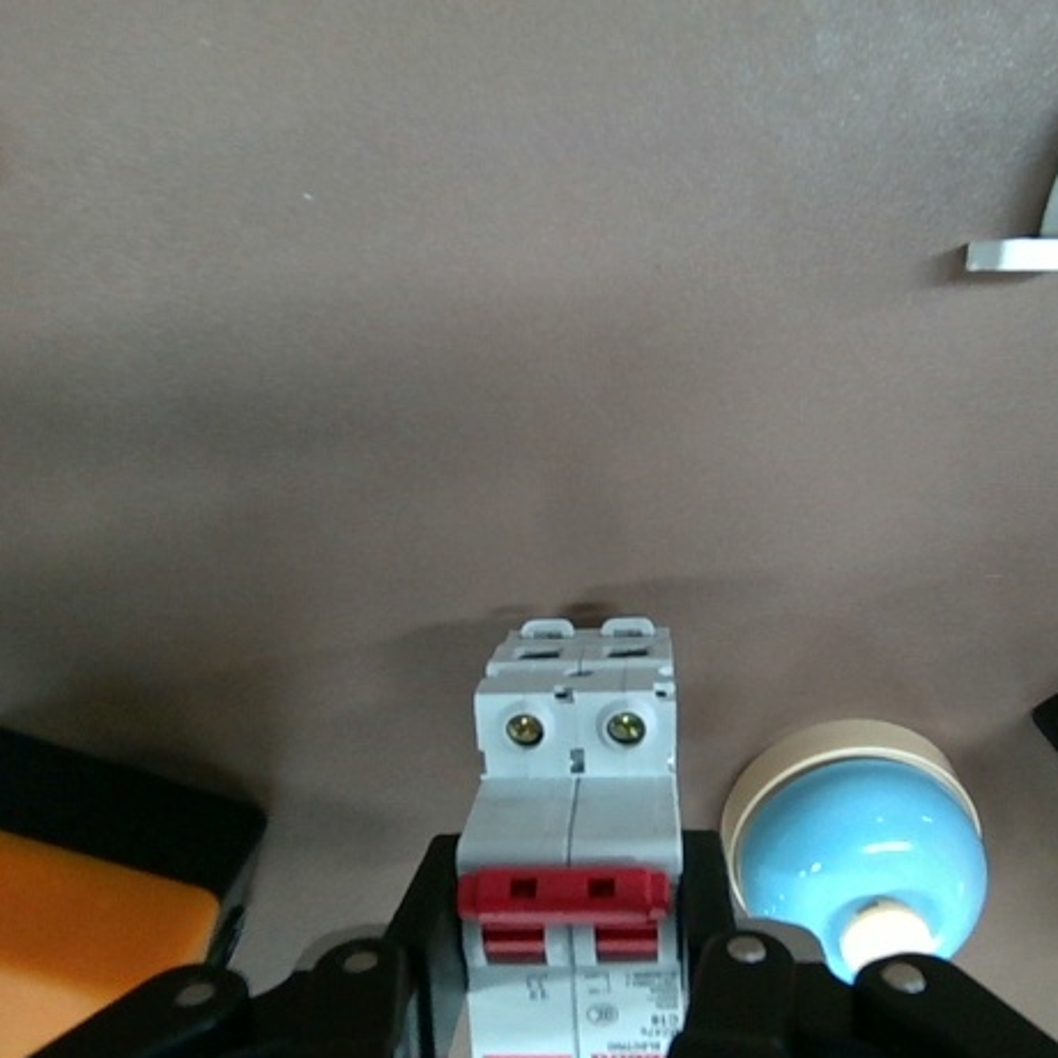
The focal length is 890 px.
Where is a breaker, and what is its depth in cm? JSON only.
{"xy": [569, 845], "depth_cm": 14.1}
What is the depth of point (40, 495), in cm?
20.1
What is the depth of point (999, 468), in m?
0.200
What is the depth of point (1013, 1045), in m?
0.095
